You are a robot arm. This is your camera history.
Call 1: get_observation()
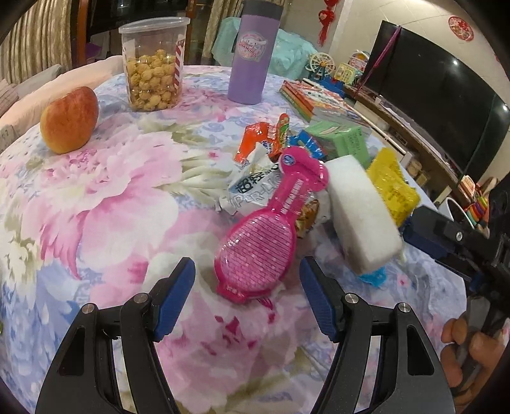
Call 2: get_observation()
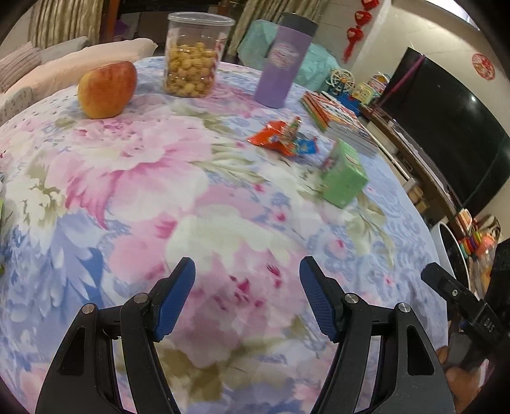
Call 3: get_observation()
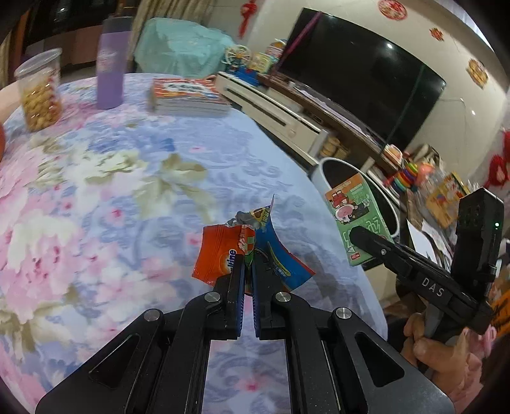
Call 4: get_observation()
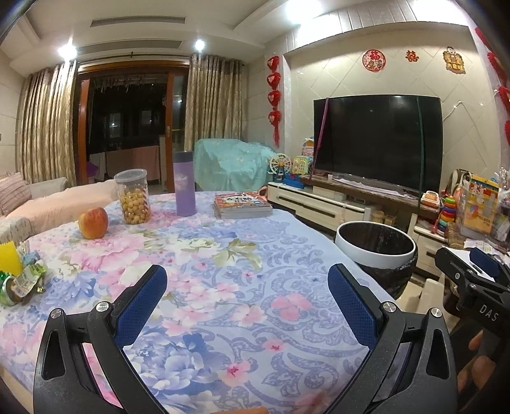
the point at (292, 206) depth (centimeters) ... 188.8
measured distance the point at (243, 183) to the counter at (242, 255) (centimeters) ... 176.8
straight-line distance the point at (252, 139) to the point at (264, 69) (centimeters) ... 114.7
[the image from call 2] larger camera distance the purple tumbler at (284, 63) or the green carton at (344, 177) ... purple tumbler
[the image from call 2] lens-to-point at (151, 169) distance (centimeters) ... 16.5
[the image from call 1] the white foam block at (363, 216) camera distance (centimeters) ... 10.3
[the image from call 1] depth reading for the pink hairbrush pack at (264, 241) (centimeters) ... 11.4
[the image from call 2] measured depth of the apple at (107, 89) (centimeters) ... 16.2
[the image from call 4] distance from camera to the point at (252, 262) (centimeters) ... 34.6
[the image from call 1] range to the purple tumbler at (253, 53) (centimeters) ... 23.6
